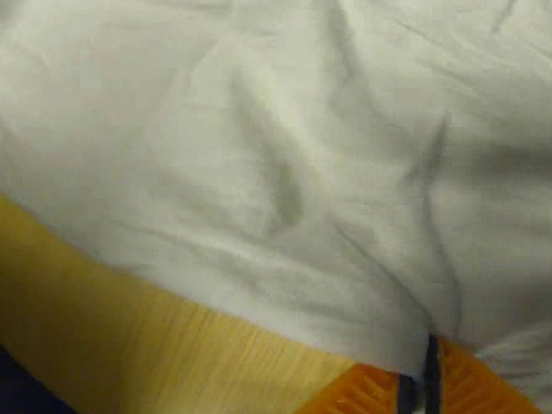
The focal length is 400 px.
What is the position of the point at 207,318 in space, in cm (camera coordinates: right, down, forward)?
(-3.7, 6.1, 18.8)

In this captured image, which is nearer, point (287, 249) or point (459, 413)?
point (459, 413)

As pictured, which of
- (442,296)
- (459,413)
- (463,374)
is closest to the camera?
(459,413)

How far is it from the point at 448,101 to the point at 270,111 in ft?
0.30

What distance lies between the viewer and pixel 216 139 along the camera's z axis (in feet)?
0.66

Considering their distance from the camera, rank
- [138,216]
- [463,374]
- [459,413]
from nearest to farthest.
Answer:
[459,413] < [463,374] < [138,216]

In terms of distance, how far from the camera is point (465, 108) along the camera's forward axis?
0.17 meters

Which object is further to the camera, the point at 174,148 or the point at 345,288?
the point at 174,148

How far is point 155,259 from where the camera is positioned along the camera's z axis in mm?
201

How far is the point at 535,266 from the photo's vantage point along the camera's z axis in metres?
0.15

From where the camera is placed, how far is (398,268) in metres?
0.16

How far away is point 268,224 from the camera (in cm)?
18.2

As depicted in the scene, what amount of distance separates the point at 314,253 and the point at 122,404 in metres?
0.15

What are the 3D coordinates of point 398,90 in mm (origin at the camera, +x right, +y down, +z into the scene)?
(60, -67, 184)

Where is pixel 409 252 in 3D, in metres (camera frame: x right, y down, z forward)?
(0.057, 0.023, 0.163)

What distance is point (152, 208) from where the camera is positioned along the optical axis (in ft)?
0.68

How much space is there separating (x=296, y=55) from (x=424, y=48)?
0.07 meters

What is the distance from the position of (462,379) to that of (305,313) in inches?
2.90

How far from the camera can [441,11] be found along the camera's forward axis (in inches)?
7.28

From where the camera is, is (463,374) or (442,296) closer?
(463,374)

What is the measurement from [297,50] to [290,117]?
4.8cm

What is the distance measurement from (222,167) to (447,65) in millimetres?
131

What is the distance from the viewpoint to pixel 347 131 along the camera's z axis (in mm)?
181
